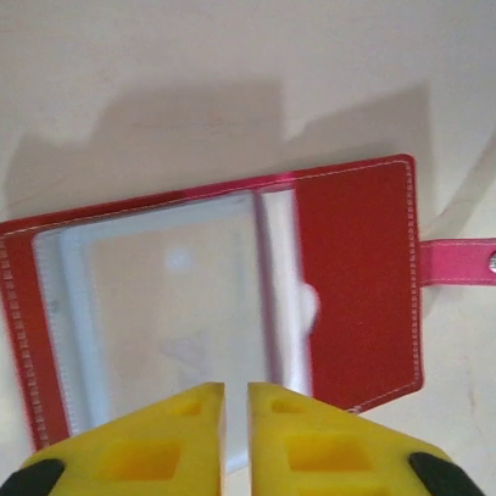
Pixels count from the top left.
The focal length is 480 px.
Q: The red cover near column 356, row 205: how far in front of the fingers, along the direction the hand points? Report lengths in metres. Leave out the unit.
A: 0.099
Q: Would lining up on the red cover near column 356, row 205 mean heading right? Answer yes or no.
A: yes
